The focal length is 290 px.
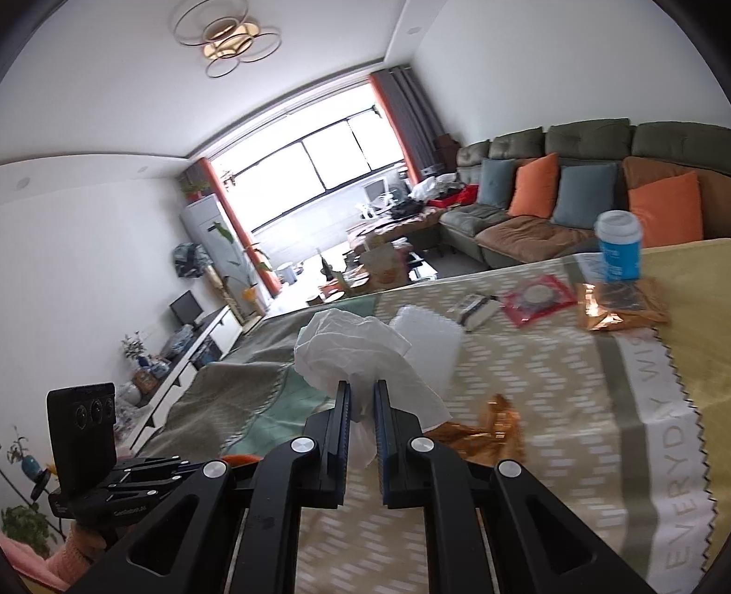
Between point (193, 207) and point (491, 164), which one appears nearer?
point (491, 164)

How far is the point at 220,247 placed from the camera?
299.0cm

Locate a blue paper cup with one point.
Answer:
(618,248)

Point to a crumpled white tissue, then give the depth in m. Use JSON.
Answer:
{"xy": [346, 345], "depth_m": 0.136}

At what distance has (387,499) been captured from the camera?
0.062 metres

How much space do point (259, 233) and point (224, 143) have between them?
5.879ft

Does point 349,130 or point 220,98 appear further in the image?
point 349,130

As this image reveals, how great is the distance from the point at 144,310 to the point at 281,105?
261.6 centimetres

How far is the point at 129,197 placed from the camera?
207.6 centimetres

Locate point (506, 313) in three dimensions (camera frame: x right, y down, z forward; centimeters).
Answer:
(14.5, 1.5, 26.9)

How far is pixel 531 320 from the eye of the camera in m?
0.241

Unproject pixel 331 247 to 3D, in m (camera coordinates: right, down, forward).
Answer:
(-0.541, -0.804, 4.596)

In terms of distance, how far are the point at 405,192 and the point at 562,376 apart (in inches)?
164.73

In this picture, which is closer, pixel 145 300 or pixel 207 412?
pixel 207 412

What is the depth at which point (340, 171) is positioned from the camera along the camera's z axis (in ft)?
14.485

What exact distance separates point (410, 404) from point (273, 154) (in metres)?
4.988

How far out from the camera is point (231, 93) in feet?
6.434

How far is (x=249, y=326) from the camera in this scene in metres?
2.943

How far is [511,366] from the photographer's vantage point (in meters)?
0.207
